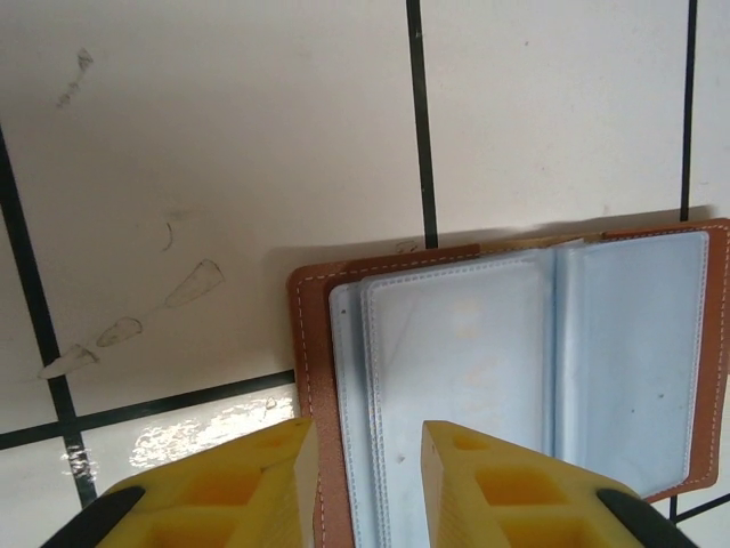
What depth does the camera see point x=476, y=448 at? Answer in millimeters.
77 mm

I need the actual distance from point x=448, y=450 to point x=654, y=438, not the on-screen one. Answer in millimeters.
126 mm

In terms of distance from the camera, does point x=154, y=456 exceed point x=448, y=450? (Y/N)
Y

